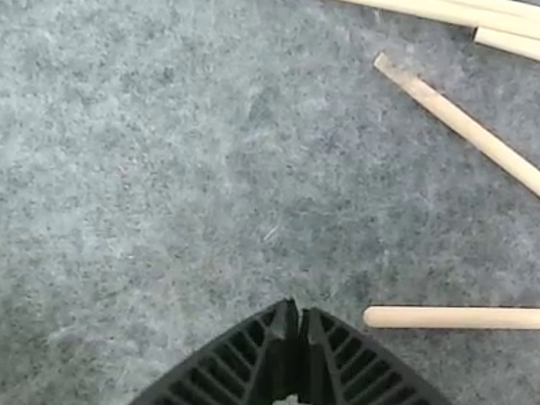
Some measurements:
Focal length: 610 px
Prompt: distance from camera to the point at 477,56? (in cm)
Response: 17.9

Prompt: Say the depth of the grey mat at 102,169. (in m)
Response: 0.179

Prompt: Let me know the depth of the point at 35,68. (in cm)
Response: 18.6

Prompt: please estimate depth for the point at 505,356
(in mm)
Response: 162

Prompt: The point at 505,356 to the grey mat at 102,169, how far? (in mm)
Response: 124

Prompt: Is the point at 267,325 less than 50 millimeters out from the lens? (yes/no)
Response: No

